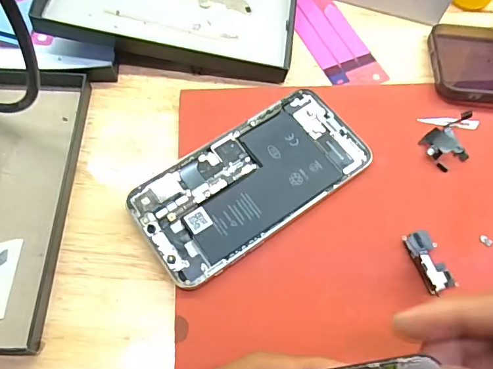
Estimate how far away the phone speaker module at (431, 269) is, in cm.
24.2
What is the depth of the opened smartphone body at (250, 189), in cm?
26.0
